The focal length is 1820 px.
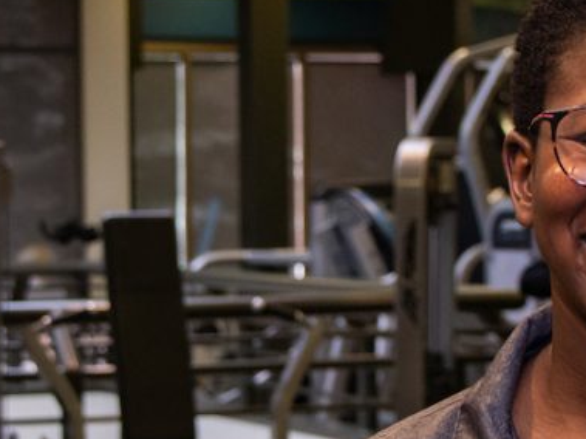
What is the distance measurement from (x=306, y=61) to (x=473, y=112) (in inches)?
264

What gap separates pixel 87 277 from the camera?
11.2m

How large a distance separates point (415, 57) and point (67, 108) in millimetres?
2646

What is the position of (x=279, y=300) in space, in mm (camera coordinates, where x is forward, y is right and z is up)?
(4859, -37, -216)

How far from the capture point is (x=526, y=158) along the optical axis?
1.03m

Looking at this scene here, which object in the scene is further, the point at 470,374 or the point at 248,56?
the point at 248,56

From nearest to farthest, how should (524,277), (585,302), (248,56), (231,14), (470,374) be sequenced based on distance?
(585,302) < (524,277) < (470,374) < (248,56) < (231,14)

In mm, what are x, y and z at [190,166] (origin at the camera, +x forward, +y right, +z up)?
(14238, -798, 417)

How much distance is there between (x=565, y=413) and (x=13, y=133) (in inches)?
504

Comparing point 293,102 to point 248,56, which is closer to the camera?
point 248,56

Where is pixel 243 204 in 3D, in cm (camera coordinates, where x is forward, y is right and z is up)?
(1161, -32, 9)

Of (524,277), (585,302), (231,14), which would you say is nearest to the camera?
(585,302)

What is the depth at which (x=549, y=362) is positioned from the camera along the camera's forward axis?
1.05 m

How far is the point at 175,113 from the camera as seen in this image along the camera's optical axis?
14160 millimetres

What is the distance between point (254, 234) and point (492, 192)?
11.4ft

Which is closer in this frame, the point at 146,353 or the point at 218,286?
the point at 146,353

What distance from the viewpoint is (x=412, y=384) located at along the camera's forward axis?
14.1ft

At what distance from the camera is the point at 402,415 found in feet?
14.3

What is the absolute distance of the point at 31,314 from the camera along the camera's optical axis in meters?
4.51

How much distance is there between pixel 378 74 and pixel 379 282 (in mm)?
8246

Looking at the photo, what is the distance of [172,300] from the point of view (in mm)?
4244

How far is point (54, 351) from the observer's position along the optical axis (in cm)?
442

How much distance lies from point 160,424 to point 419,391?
0.62 m
